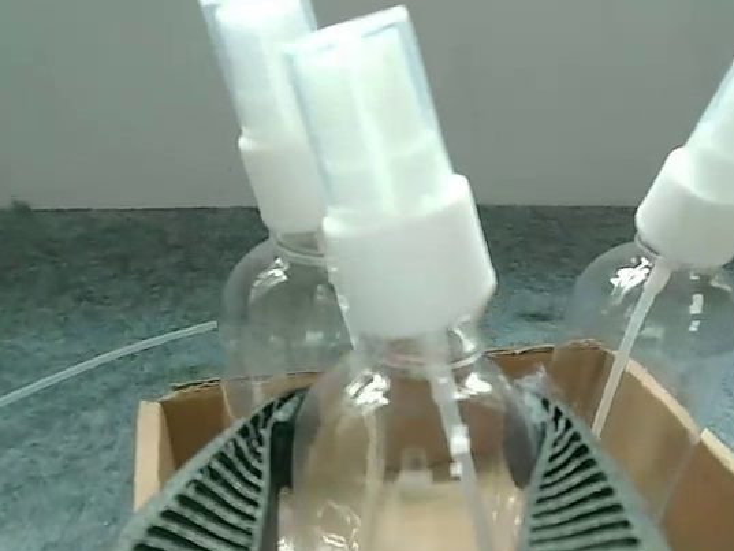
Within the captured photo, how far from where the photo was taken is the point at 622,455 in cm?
16.3

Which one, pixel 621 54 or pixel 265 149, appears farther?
pixel 621 54

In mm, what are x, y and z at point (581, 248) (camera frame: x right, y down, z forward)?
(135, -17, 383)

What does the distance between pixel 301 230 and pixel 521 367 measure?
115mm

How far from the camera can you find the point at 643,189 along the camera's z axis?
457mm

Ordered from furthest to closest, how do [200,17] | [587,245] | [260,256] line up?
1. [587,245]
2. [200,17]
3. [260,256]

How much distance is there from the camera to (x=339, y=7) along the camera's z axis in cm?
33.9

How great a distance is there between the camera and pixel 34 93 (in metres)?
0.33

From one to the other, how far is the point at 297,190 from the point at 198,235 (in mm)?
243

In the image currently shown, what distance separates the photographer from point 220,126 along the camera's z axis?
35.7 centimetres

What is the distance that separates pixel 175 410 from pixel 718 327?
142 millimetres

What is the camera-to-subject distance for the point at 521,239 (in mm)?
386

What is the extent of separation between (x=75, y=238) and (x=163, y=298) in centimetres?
7.4

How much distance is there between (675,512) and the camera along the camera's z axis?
184 millimetres

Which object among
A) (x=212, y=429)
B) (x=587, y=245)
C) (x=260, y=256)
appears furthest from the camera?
(x=587, y=245)

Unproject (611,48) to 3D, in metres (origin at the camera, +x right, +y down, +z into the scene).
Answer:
(0.157, -0.145, 0.391)

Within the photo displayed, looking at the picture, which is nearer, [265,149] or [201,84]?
[265,149]

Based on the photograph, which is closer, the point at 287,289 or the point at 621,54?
the point at 287,289

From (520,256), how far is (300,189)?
0.27 metres

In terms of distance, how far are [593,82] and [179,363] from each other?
31.4 centimetres

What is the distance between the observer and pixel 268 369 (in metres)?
0.14

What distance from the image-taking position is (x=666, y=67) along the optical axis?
0.41 m

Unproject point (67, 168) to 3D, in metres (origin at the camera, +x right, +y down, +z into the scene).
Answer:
(-0.163, -0.058, 0.349)
